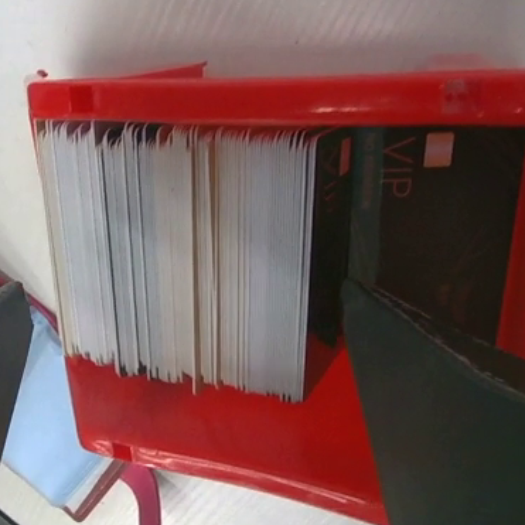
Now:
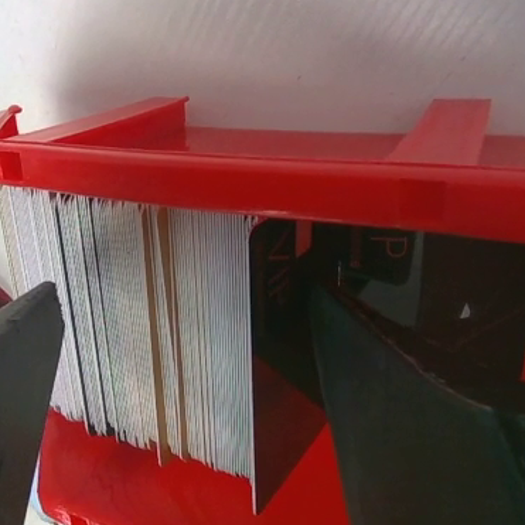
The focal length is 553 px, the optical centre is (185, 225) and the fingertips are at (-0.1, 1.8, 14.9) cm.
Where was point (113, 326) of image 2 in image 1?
[153, 263]
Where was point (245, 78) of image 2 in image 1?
[249, 45]
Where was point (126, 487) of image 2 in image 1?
[155, 421]
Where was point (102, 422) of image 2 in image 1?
[134, 362]
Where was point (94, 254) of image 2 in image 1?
[137, 187]
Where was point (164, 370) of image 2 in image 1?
[204, 299]
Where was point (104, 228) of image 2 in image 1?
[150, 162]
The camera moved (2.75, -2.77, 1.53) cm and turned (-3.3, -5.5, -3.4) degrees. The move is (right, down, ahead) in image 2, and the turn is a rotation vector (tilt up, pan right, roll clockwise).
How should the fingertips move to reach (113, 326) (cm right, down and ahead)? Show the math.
Same point in image 1: (153, 263)
Lens distortion: small
Without the rotation = (153, 263) rotated by (3.3, 5.5, 3.4) degrees = (205, 231)
Parallax in y = 231 - 326 = -95 px
Pixels from centre = 231 - 225 = 6 px
Depth = (focal length * move down - pixels from centre * move ahead) / parallax = (553 * (-2.77) - 6 * 1.53) / (-95) = (-1531.81 - 9.18) / (-95) = -1540.99 / (-95) = 16.2 cm
Right of the camera = (x - centre x) * depth / focal length = (113 - 185) * 16.2 / 553 = -2.1 cm
Down from the camera = (y - centre y) * depth / focal length = (326 - 225) * 16.2 / 553 = 3.0 cm
From the fingertips = (right, down, depth) - fingertips = (-2.1, 3.0, 16.2) - (-0.1, 1.8, 14.9) = (-2.0, 1.2, 1.3) cm
Between the fingers? maybe
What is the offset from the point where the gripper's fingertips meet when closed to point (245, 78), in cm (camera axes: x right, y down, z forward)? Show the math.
Same point in image 1: (249, 45)
Lens distortion: small
Without the rotation = (249, 45) rotated by (3.3, 5.5, 3.4) degrees = (318, 12)
Parallax in x = 318 - 245 = 73 px
Pixels from centre = 318 - 185 = 133 px
Depth = (focal length * move right - pixels from centre * move ahead) / parallax = (553 * 2.75 - 133 * 1.53) / 73 = (1520.75 - 203.49) / 73 = 1317.26 / 73 = 18.0 cm
Right of the camera = (x - centre x) * depth / focal length = (245 - 185) * 18.0 / 553 = 2.0 cm
Down from the camera = (y - centre y) * depth / focal length = (78 - 225) * 18.0 / 553 = -4.8 cm
From the fingertips = (right, down, depth) - fingertips = (2.0, -4.8, 18.0) - (-0.1, 1.8, 14.9) = (2.1, -6.6, 3.1) cm
Between the fingers? no
